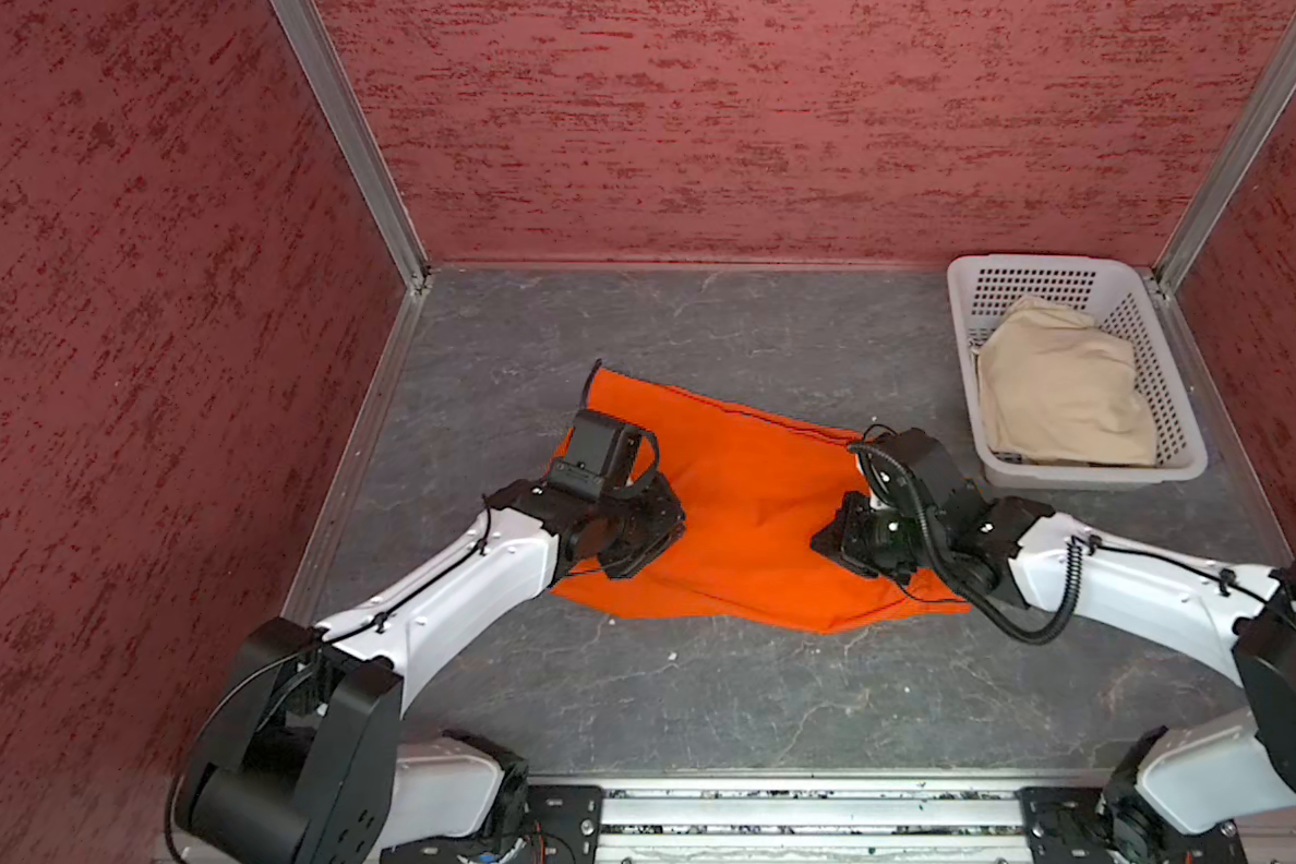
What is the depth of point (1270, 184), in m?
1.05
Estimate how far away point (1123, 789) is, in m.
0.66
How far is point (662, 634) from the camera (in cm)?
88.6
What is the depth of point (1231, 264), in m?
1.15
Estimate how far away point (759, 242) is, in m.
1.24
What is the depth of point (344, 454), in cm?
107.9
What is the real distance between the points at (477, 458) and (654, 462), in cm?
37.9
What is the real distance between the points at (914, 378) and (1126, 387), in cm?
27.2
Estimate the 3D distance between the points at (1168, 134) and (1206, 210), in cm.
13.9
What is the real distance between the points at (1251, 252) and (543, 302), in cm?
101.1
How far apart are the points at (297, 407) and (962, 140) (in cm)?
92.3
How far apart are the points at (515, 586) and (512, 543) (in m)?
0.03
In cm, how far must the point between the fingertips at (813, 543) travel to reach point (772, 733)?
19.5
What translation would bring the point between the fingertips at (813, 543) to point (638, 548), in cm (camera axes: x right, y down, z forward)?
-17.8, -1.7, -8.6
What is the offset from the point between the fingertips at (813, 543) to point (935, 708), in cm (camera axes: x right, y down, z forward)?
12.7, 16.6, -3.1
